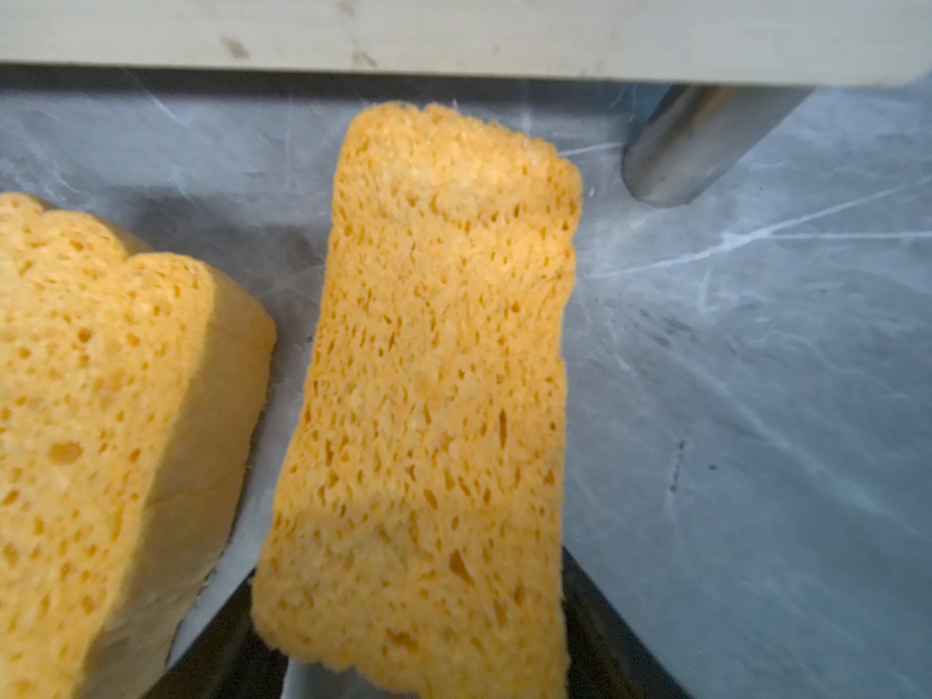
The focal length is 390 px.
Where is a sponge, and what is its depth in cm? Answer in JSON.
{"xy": [407, 583], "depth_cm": 6.9}
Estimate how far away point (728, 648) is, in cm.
9.4
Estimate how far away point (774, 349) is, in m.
0.11
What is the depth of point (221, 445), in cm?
9.0
